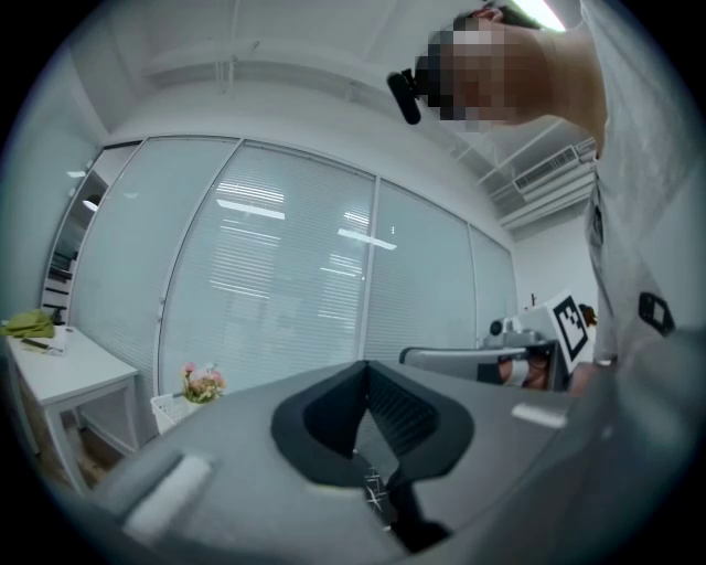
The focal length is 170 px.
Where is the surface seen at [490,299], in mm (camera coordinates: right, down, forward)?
(1298, 190, 1379)

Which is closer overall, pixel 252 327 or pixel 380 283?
pixel 252 327

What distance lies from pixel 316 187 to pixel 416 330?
1181mm

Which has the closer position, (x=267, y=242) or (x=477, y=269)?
(x=267, y=242)

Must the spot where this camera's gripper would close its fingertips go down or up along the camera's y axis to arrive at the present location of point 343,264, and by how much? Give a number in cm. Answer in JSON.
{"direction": "up", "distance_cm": 14.9}

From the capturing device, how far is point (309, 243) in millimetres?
935

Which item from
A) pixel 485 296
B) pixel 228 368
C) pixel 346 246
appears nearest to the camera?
pixel 228 368

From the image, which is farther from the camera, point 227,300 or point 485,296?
point 485,296

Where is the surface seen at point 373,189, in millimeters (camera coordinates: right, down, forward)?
(116, -702, 1181)

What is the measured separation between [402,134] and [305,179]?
54.69 inches

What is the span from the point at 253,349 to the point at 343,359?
477 mm

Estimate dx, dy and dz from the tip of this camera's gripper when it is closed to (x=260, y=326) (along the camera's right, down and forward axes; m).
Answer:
(-0.502, 0.179, 0.646)

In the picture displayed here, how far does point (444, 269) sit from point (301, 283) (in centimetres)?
105.4

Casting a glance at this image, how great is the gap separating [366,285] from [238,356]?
80.2cm

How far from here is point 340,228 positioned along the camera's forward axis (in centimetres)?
101.9

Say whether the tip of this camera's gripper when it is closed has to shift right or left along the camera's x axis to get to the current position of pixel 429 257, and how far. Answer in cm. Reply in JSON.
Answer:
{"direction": "right", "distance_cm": 53.8}

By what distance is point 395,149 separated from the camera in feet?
4.532

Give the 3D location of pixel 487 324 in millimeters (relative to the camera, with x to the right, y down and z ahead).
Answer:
(1196, 417, 1293)

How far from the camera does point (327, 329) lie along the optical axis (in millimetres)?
867

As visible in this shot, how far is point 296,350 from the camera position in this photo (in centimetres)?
79.0

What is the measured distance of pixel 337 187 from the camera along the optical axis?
1.084m

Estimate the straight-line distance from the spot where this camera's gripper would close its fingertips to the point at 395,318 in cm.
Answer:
94.3

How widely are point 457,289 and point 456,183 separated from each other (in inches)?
51.20

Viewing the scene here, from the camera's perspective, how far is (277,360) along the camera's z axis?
747mm

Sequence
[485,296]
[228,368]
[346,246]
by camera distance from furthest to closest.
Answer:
[485,296] → [346,246] → [228,368]

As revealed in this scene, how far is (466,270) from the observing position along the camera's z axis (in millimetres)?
1325

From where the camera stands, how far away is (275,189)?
929mm
